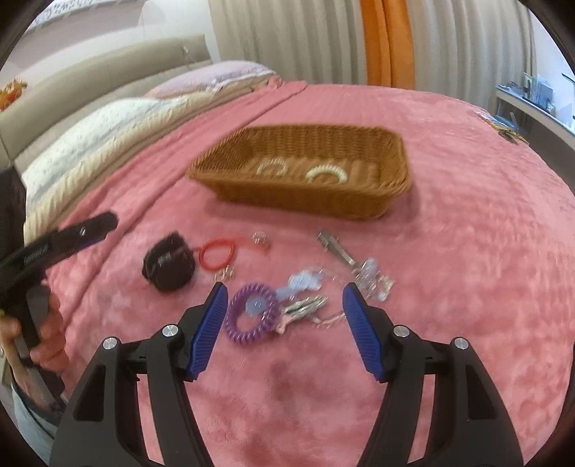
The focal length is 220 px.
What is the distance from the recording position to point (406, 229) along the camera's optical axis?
0.738 feet

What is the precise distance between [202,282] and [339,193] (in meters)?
0.167

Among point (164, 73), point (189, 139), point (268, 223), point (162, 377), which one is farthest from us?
point (164, 73)

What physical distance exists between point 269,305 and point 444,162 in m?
0.385

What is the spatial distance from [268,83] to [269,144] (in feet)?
3.364

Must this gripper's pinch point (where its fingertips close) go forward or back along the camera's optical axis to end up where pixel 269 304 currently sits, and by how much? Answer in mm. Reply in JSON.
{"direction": "forward", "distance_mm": 43}

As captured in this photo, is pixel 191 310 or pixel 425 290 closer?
pixel 191 310

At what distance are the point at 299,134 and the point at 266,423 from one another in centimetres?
39.4

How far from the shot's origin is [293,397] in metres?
0.127

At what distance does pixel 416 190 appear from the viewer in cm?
27.0

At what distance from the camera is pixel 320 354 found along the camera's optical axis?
0.149 m

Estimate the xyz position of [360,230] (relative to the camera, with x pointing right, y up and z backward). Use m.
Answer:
(0.082, 0.004, -0.237)

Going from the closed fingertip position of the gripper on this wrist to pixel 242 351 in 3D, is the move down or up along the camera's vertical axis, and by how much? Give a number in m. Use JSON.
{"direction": "down", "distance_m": 0.058}

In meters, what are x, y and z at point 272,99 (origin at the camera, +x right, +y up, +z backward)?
(-0.059, 0.576, -0.827)

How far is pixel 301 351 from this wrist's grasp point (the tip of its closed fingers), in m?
0.060

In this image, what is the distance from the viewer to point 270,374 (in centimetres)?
14.3

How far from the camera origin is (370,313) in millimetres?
89

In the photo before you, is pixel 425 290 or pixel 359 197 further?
pixel 359 197

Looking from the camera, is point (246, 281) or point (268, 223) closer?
point (246, 281)

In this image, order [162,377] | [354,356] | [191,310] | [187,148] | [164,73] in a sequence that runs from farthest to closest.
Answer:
[164,73] → [187,148] → [354,356] → [191,310] → [162,377]

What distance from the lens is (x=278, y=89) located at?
106.1 centimetres

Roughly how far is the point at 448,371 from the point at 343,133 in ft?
1.147

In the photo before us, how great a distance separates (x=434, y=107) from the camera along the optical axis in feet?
2.127

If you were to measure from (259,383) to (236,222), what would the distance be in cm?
19.4

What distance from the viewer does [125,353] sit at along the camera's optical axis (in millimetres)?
61

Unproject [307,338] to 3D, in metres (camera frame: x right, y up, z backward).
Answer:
(0.016, -0.083, -0.160)

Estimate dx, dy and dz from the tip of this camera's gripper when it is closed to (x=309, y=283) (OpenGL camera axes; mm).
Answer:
(19, -7, -61)
